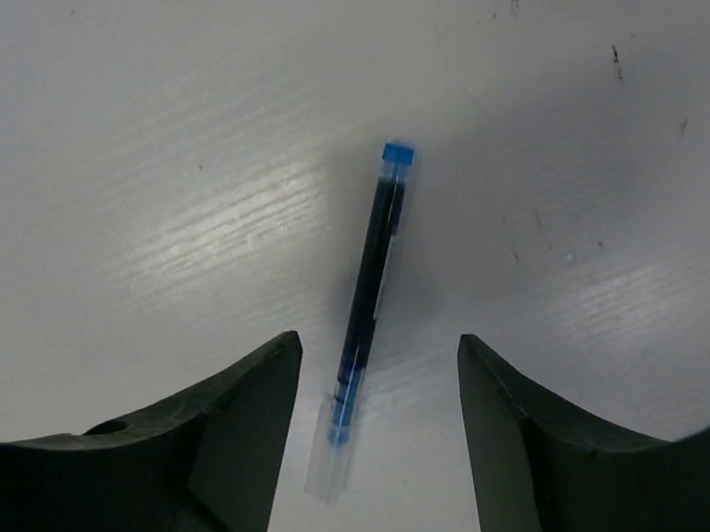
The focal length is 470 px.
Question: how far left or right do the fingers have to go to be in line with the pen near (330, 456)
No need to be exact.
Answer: Left 2 centimetres.

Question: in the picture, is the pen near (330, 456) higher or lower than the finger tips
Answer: Lower.

